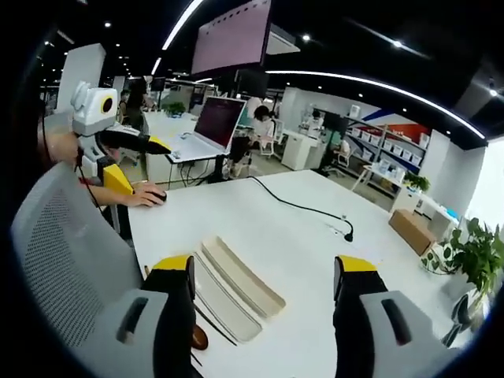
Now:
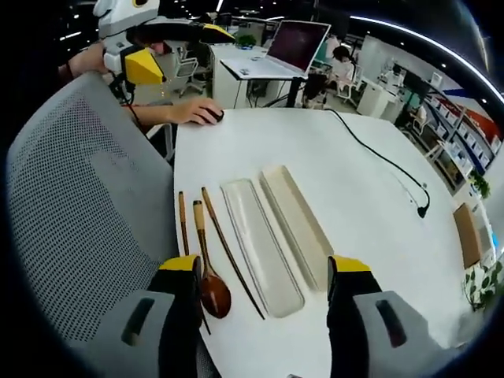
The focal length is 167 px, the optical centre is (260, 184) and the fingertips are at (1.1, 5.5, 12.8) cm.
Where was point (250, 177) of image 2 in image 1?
[194, 247]
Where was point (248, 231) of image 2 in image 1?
[201, 287]
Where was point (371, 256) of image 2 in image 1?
[307, 287]
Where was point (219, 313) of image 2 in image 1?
[201, 346]
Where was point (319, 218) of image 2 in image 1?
[252, 268]
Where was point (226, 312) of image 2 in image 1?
[206, 344]
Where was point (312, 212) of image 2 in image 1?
[245, 264]
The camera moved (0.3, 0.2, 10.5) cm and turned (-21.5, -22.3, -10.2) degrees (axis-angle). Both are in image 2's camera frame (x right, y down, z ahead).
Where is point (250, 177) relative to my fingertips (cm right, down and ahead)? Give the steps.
Match in image 1: (194, 247)
Lens distortion: too large to triangulate
Depth by eye ≈ 32.2 cm
Right of the camera = (x - centre x) · depth / focal length = (250 - 260) · 32.2 / 167 = -1.9 cm
Down from the camera = (y - centre y) · depth / focal length = (177 - 184) · 32.2 / 167 = -1.3 cm
Offset = (right, down, depth) - fingertips = (-1.9, -1.3, 32.2) - (1.1, 5.5, 12.8) = (-3.0, -6.8, 19.4) cm
Would the fingertips close on that exact spot? no
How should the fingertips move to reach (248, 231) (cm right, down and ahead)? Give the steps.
Match in image 1: (201, 287)
Lens distortion: too large to triangulate
Depth by eye ≈ 25.1 cm
Right of the camera ≈ -1.9 cm
Down from the camera ≈ 7.4 cm
Offset = (right, down, depth) - fingertips = (-1.9, 7.4, 25.1) - (1.1, 5.5, 12.8) = (-3.0, 1.9, 12.3) cm
Would the fingertips close on that exact spot? no
